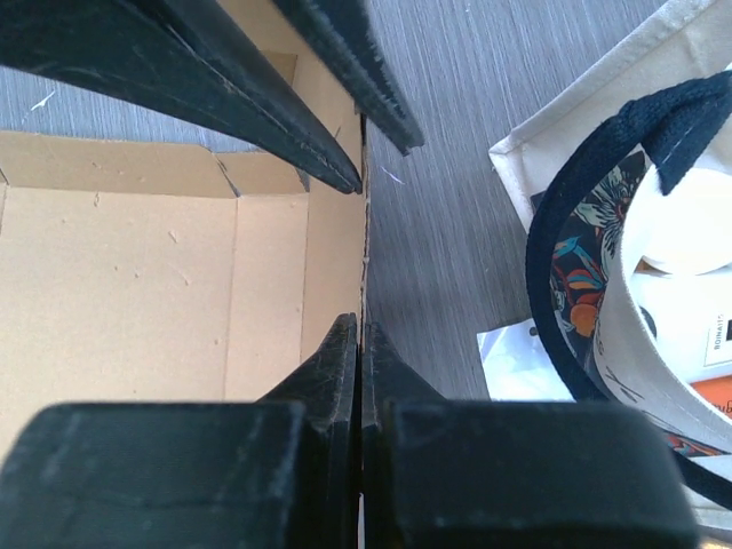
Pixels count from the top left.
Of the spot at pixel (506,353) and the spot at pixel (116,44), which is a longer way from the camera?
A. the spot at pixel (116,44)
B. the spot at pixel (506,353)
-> B. the spot at pixel (506,353)
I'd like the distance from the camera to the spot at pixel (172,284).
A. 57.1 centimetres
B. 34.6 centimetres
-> B. 34.6 centimetres
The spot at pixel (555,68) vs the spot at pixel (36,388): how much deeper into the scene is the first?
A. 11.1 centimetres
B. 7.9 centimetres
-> B. 7.9 centimetres
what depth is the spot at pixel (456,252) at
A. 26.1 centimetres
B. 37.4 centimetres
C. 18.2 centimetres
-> B. 37.4 centimetres
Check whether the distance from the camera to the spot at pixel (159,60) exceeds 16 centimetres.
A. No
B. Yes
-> A. No
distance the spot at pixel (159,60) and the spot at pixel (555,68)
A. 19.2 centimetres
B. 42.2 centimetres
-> B. 42.2 centimetres
